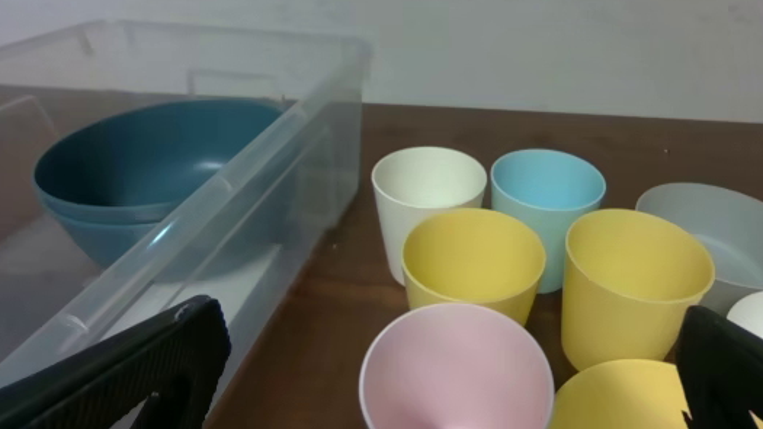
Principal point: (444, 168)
### Please state where the pink cup is relative to the camera as three numbers (x, y, z) in millimetres, using axes x right, y down, z forward.
(6, 101, 230)

